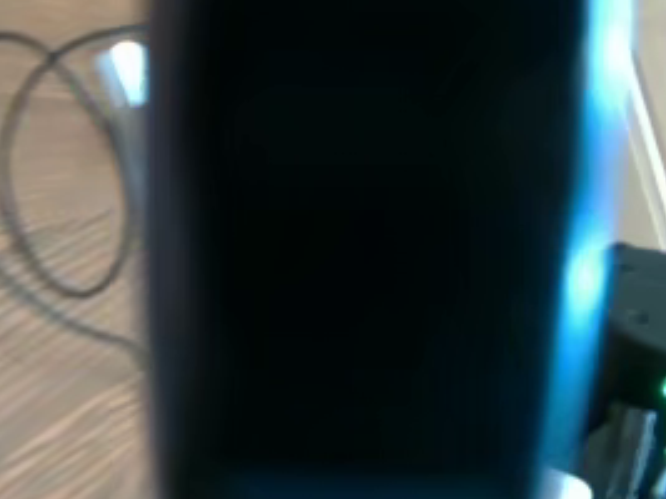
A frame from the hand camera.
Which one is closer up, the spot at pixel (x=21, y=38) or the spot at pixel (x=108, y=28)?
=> The spot at pixel (x=21, y=38)
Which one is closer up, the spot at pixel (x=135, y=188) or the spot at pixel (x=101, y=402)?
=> The spot at pixel (x=101, y=402)
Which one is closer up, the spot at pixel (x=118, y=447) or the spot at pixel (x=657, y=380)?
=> The spot at pixel (x=657, y=380)
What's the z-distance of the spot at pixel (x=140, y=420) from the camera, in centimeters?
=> About 59.2 cm
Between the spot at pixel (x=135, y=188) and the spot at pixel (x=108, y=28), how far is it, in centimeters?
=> About 14.8 cm
